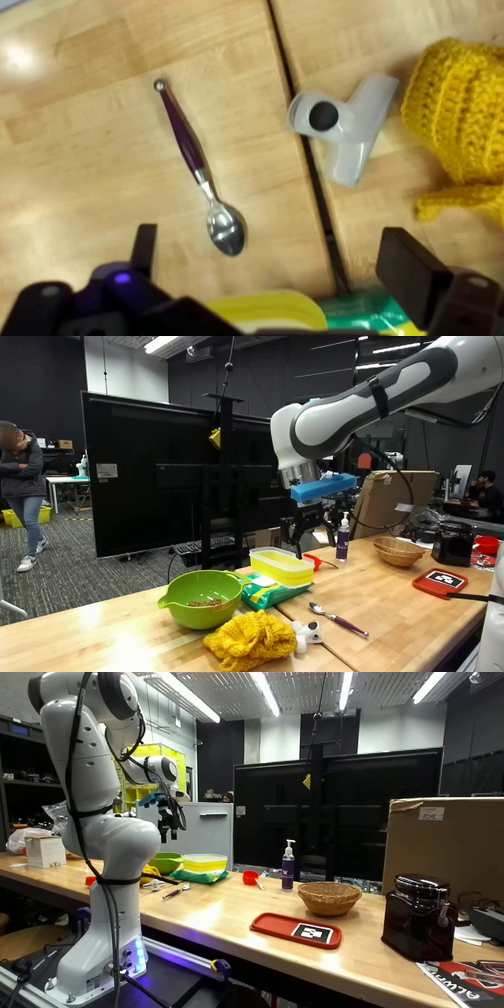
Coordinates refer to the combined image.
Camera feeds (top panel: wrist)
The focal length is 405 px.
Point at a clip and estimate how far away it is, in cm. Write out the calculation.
Pixel: (355, 129)
Endpoints: (293, 99), (378, 136)
Apparent size = √((378 − 293)² + (136 − 99)²) = 93 px
Real size ≈ 7.0 cm
Distance from the camera = focal length × real size ÷ apparent size = 405 × 7.0 ÷ 93 = 30.5 cm
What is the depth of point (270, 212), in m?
0.36
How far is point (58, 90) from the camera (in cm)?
38.2
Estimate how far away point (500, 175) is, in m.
0.26
